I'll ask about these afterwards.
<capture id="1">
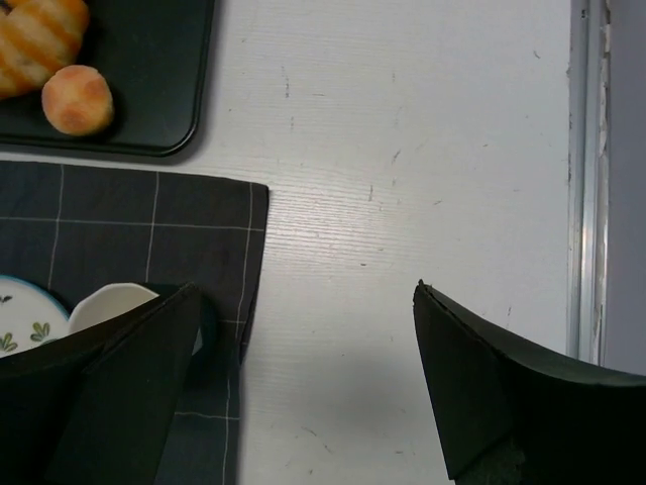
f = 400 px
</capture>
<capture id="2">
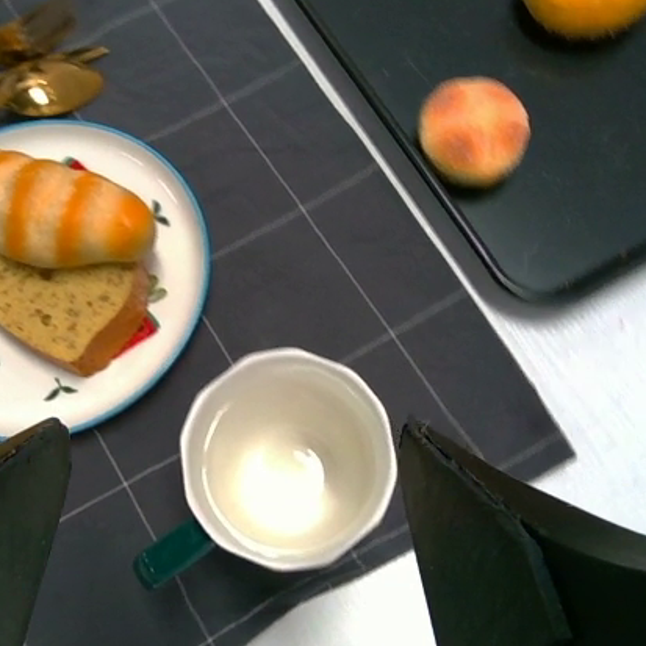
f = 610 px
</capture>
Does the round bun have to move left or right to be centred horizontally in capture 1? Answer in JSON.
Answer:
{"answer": "right"}
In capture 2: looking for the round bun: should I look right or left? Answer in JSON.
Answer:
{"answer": "right"}
